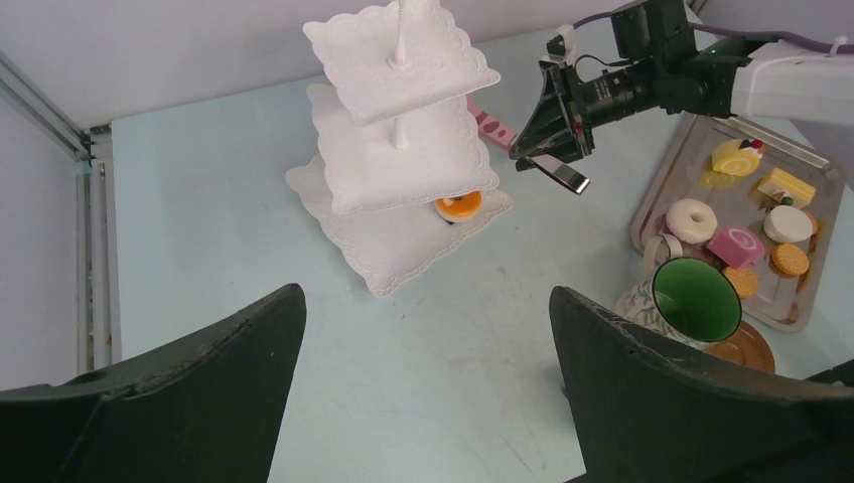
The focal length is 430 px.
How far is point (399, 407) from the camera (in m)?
0.523
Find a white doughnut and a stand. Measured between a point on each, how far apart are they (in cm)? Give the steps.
White doughnut: at (691, 219), depth ≈ 61.8 cm
Stand: at (403, 151), depth ≈ 52.2 cm
Difference across the image ≈ 41.5 cm
Depth difference = 61.8 − 52.2 = 9.6 cm
Straight-line distance = √(difference across the image² + depth difference²) = √(41.5² + 9.6²) = 42.6 cm
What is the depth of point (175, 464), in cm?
7.2
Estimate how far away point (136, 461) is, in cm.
6.3
